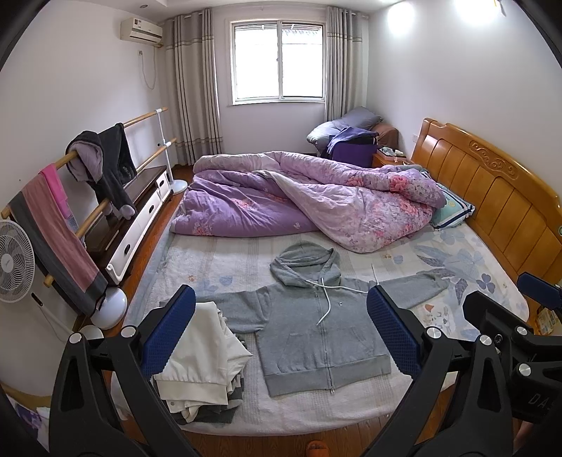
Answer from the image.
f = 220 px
Q1. Could you figure out which of the grey zip hoodie at (316, 326) and the bed at (224, 264) is farther away?
A1. The bed

